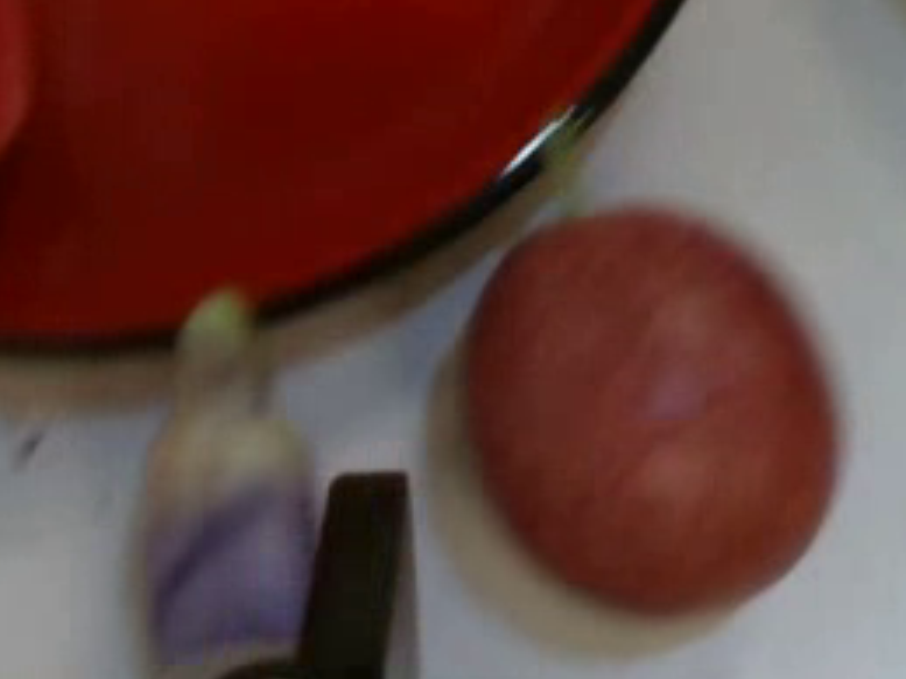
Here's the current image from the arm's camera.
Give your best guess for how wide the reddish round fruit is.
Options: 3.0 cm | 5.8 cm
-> 5.8 cm
